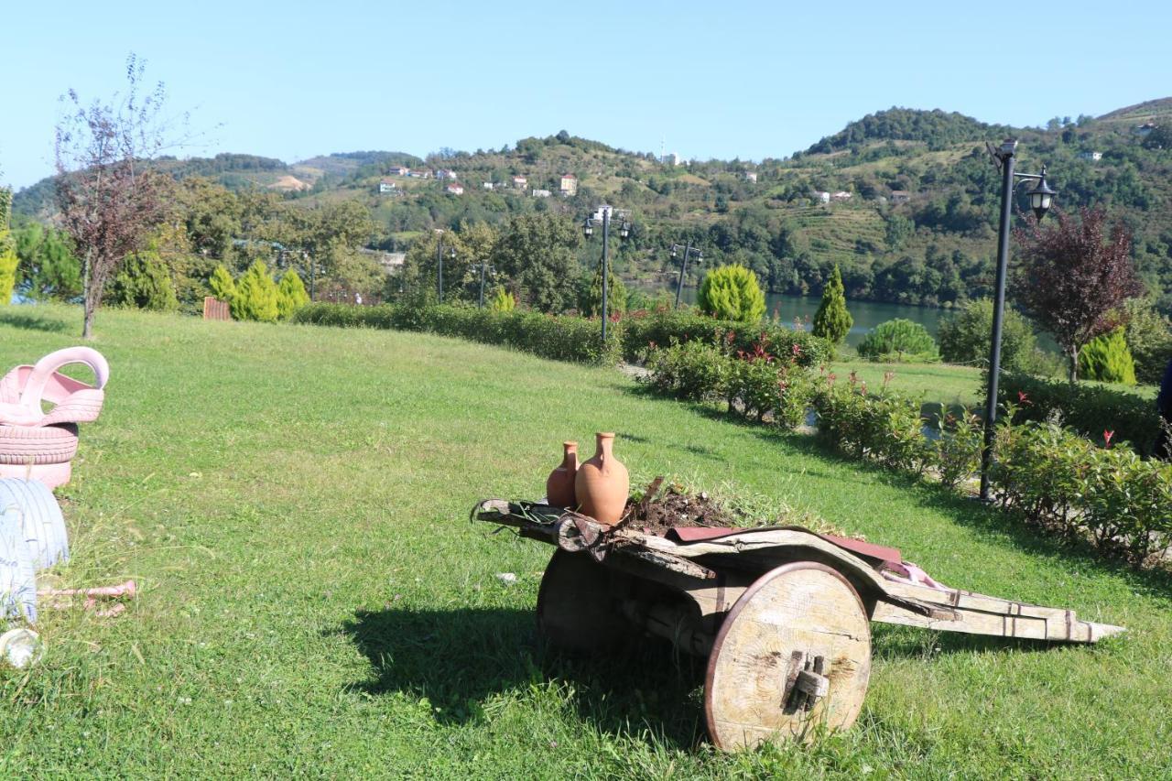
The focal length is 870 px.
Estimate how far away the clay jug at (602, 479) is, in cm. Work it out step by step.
Opposite edges: (614, 433), (591, 518)
Physical size ≈ 33.7 cm
Size in the image = √((614 - 591)² + (518 - 433)²) = 88 px
Depth = focal length · physical size / size in the image = 870 · 33.7 / 88 = 333.2 cm
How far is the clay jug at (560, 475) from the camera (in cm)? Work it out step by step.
Opposite edges: (565, 441), (561, 508)
Physical size ≈ 27.4 cm
Size in the image = √((565 - 561)² + (508 - 441)²) = 67 px
Depth = focal length · physical size / size in the image = 870 · 27.4 / 67 = 355.8 cm
